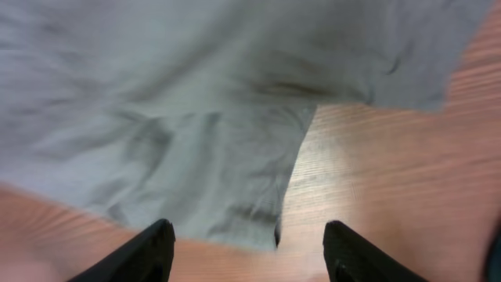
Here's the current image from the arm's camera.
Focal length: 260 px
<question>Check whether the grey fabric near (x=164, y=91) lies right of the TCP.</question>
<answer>nope</answer>
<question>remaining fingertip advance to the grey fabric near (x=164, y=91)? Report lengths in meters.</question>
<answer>0.168 meters</answer>
